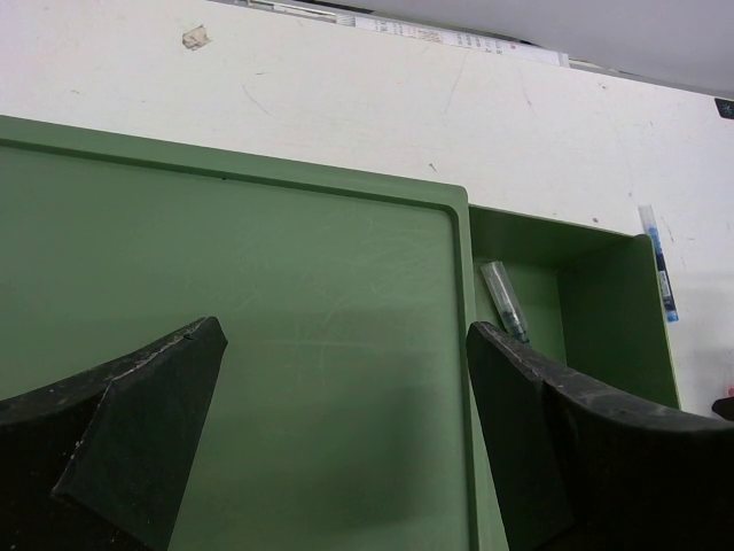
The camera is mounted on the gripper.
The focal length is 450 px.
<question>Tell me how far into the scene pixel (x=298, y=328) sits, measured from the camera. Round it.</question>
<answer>16 cm.</answer>
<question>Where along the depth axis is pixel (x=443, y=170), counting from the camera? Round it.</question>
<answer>47 cm.</answer>
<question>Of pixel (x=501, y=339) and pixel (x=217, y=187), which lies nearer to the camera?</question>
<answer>Pixel (x=501, y=339).</answer>
